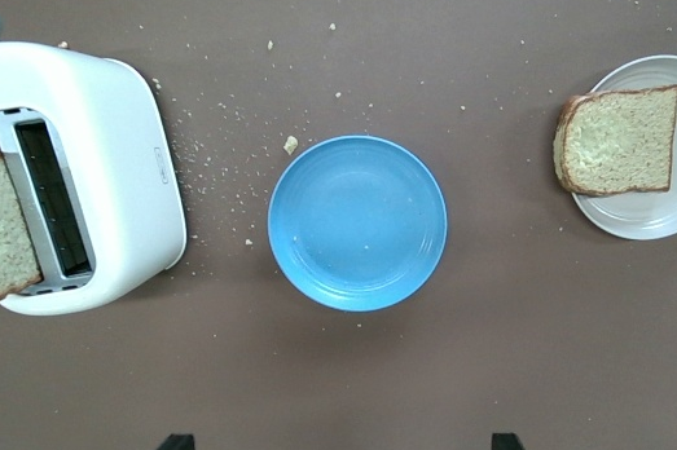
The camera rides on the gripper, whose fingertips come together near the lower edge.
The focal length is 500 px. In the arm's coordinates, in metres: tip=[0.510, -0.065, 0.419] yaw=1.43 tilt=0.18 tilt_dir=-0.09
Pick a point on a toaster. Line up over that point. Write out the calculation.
Toaster: pixel (71, 119)
Going straight down, the gripper lands at: (364, 210)
Error right in the image ≈ -0.225 m
Error up in the image ≈ 0.106 m
Image right, in the arm's axes = (cos(yaw), sin(yaw)) = (cos(1.43), sin(1.43)) = (0.140, 0.990)
Image up, in the arm's axes = (-sin(yaw), cos(yaw)) = (-0.990, 0.140)
Move = error right × image right + error up × image up = -0.225 × (0.140, 0.990) + 0.106 × (-0.990, 0.140) = (-0.136, -0.208) m
Target = tip + move = (0.510, -0.065) + (-0.136, -0.208) = (0.374, -0.273) m
Distance to move = √((-0.136)² + (-0.208)²) = 0.249 m
Lined up before moving (within 0.02 m)? 0.249 ≥ 0.02, so no
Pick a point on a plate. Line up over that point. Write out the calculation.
Plate: pixel (356, 204)
Going straight down, the gripper lands at: (364, 210)
Error right in the image ≈ -0.009 m
Error up in the image ≈ 0.007 m
Image right, in the arm's axes = (cos(yaw), sin(yaw)) = (cos(1.43), sin(1.43)) = (0.140, 0.990)
Image up, in the arm's axes = (-sin(yaw), cos(yaw)) = (-0.990, 0.140)
Move = error right × image right + error up × image up = -0.009 × (0.140, 0.990) + 0.007 × (-0.990, 0.140) = (-0.008, -0.008) m
Target = tip + move = (0.510, -0.065) + (-0.008, -0.008) = (0.502, -0.073) m
Distance to move = √((-0.008)² + (-0.008)²) = 0.011 m
Lined up before moving (within 0.02 m)? 0.011 < 0.02, so yes
